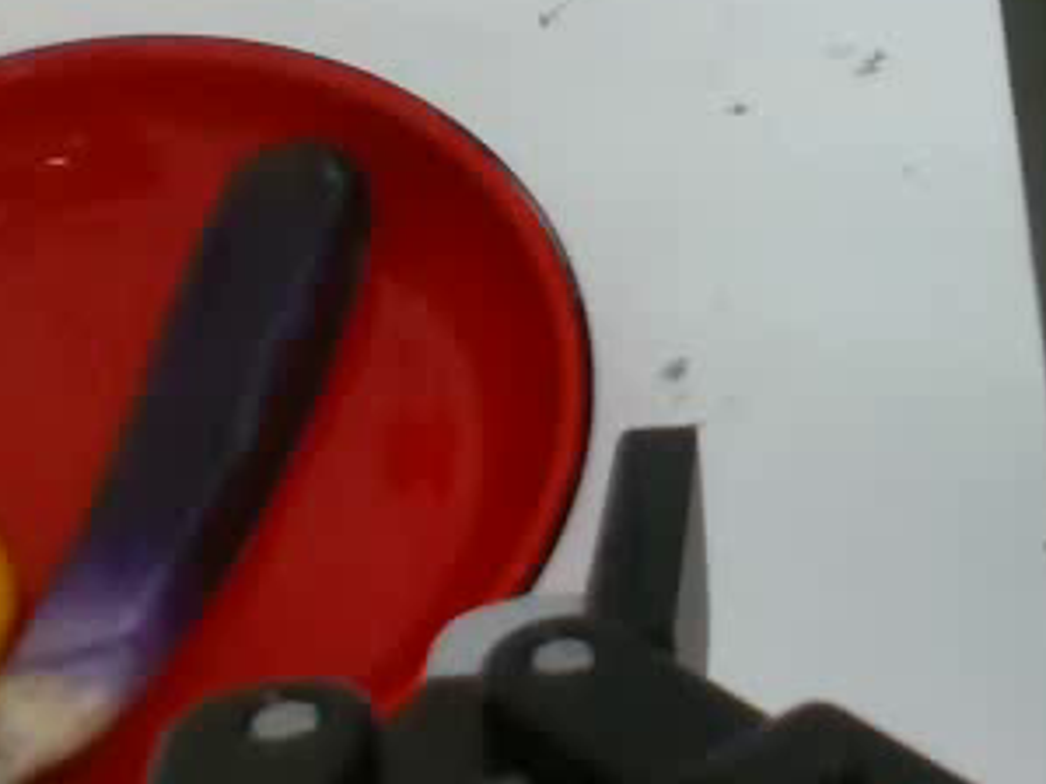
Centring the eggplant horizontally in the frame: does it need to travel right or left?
Right.
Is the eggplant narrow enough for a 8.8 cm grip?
Yep.
